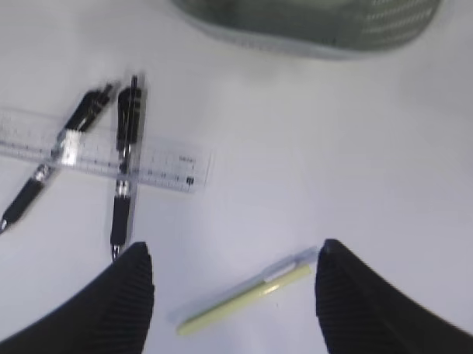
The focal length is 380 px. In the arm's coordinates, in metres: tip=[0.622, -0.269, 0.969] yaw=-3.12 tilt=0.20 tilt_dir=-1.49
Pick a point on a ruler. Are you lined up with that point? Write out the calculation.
Ruler: at (165, 167)
Where the gripper would land: (231, 154)
Offset right in the picture: about -0.048 m
Offset up in the picture: about -0.007 m
Picture right, in the arm's axes = (cos(yaw), sin(yaw)) = (cos(-3.12), sin(-3.12)) = (-1.000, -0.022)
Picture up, in the arm's axes = (-sin(yaw), cos(yaw)) = (0.022, -1.000)
Move = offset right * picture right + offset up * picture up = -0.048 * (-1.000, -0.022) + (-0.007) * (0.022, -1.000) = (0.048, 0.008) m
Target = tip + move = (0.622, -0.269) + (0.048, 0.008) = (0.670, -0.261) m
Distance to move = sqrt(0.048^2 + 0.008^2) = 0.049 m
Lined up (within 0.02 m)? 0.049 >= 0.02, so no
